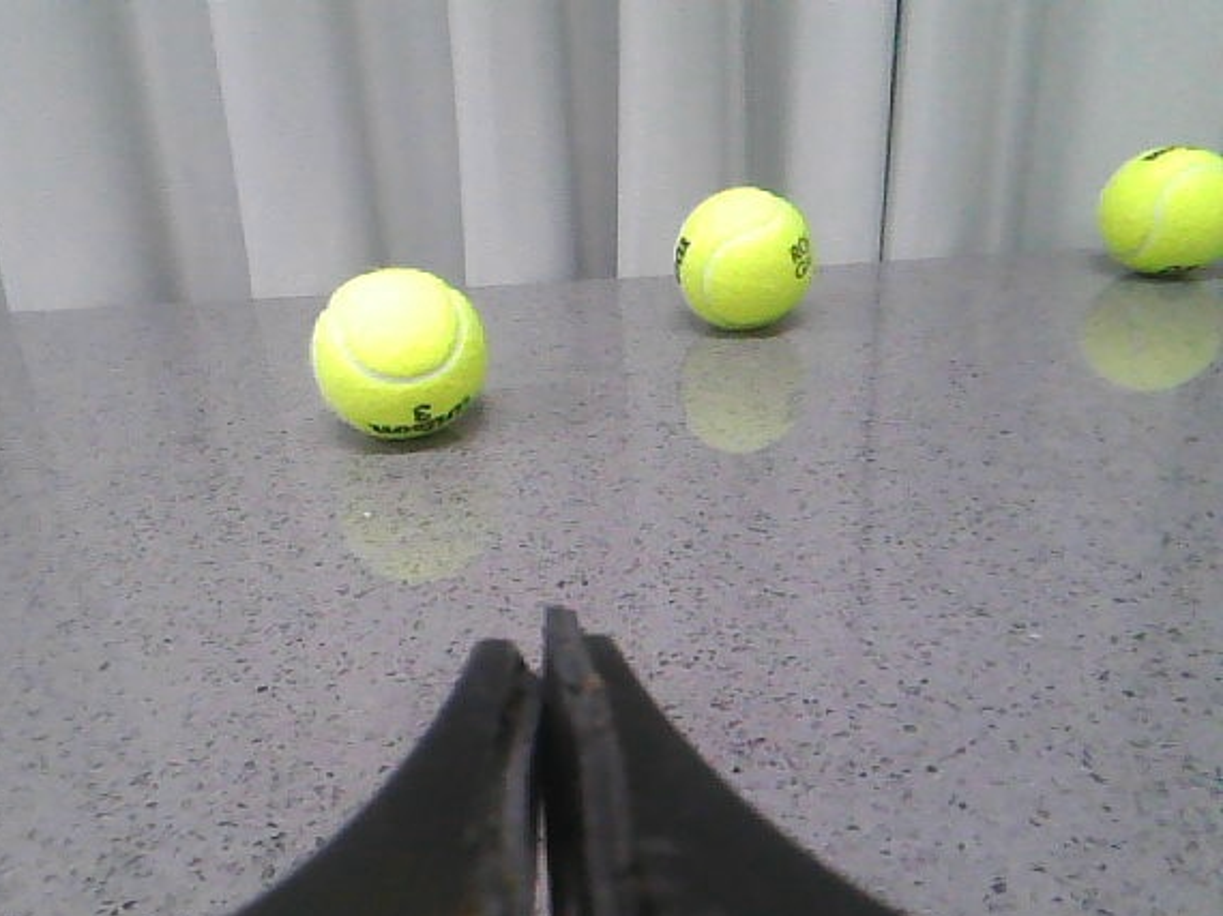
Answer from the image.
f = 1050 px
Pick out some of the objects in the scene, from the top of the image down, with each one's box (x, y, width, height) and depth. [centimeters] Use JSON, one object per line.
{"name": "yellow tennis ball", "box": [1099, 146, 124, 129], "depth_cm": 53.7}
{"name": "yellow tennis ball", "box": [674, 187, 139, 143], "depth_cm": 49.9}
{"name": "yellow tennis ball", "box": [311, 268, 176, 172], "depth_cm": 40.0}

